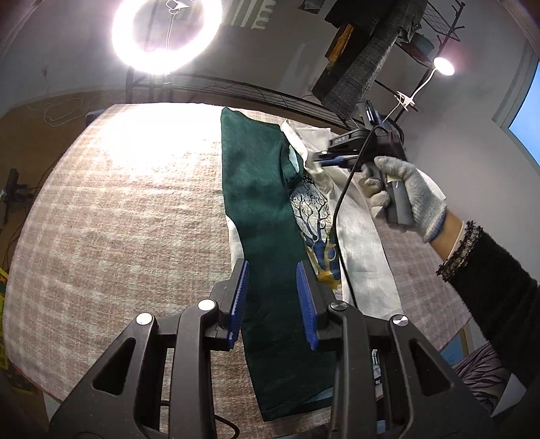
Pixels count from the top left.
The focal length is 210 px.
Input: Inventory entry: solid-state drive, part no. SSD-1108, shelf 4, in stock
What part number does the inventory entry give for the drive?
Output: SSD-1108
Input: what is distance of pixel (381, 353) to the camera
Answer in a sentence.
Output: It's roughly 0.061 m from the lens.
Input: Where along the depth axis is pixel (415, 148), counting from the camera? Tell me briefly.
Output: 1.291 m, roughly.
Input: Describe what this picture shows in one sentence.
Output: A gloved hand holds a dark power-tool-like device over green, white and patterned cloth laid on a checked beige surface, with a gripper's blue-tipped fingers in the foreground.
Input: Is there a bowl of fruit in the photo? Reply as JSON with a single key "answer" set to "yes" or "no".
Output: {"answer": "no"}
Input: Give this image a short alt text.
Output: Fabrics spread on a checked covering under bright lamps, seen from a gripper's camera.
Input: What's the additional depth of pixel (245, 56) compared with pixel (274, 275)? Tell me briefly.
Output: 0.872 m farther.
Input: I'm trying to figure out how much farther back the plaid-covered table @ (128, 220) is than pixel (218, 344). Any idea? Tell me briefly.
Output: Around 0.175 m deeper.
